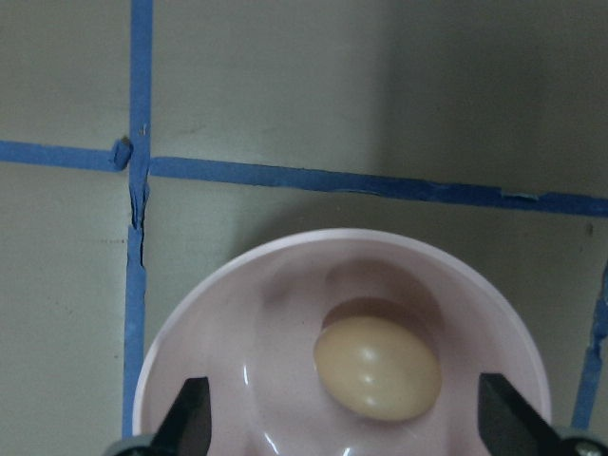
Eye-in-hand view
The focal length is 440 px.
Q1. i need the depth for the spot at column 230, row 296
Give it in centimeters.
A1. 19.1 cm from the camera.

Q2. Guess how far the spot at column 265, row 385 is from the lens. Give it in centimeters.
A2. Roughly 22.0 cm.

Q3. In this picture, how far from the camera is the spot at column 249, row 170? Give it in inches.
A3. I'd estimate 8.3 in.

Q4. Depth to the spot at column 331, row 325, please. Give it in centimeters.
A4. Looks like 21.2 cm.

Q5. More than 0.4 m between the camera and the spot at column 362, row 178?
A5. No.

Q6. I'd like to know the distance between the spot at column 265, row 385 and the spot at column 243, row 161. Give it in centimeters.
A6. About 11.1 cm apart.

